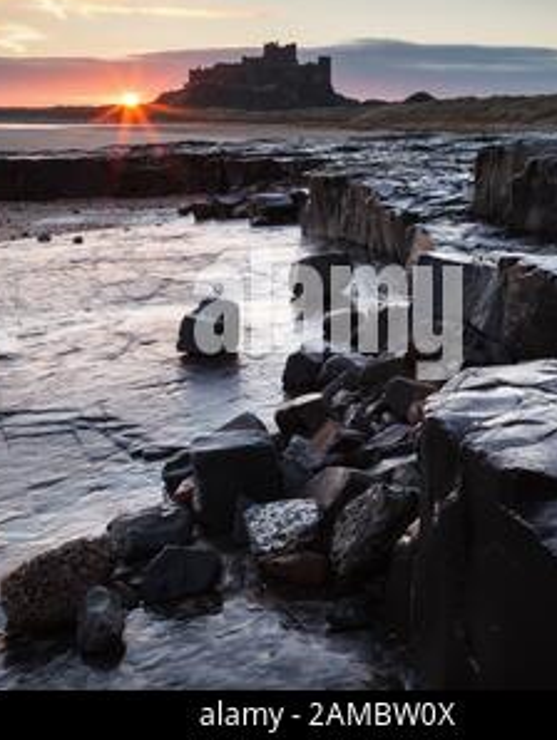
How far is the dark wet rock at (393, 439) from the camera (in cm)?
493.0
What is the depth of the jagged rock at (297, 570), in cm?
396.1
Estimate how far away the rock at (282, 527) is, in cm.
420.7
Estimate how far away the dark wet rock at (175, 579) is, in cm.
397.3
